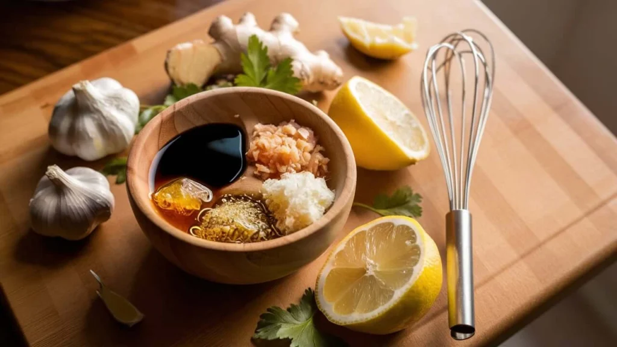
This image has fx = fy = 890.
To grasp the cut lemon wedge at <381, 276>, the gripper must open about 2.3 inches.
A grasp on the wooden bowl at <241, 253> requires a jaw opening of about 4.7 inches.
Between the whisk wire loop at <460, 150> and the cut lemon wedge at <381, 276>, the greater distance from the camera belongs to the whisk wire loop.
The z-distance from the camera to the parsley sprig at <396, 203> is 20.7 inches.
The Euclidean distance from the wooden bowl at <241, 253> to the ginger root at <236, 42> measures 7.0 inches.
